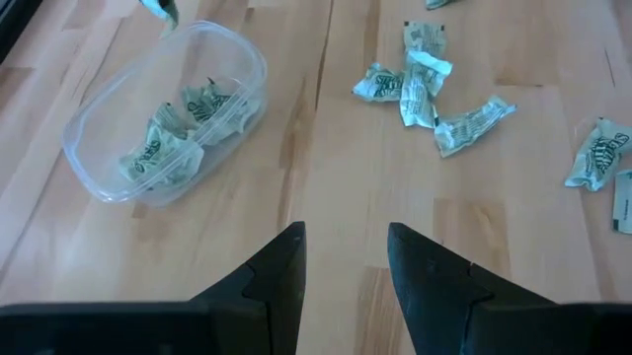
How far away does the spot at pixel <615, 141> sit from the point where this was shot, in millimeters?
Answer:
196 millimeters
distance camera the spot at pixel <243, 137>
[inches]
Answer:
9.8 inches
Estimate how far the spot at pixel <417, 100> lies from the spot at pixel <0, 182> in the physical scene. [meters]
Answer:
0.355 meters
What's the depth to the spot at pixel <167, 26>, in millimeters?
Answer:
323 millimeters
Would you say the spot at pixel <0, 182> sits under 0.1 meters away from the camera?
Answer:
No
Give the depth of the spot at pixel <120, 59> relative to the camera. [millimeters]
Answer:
315 millimeters
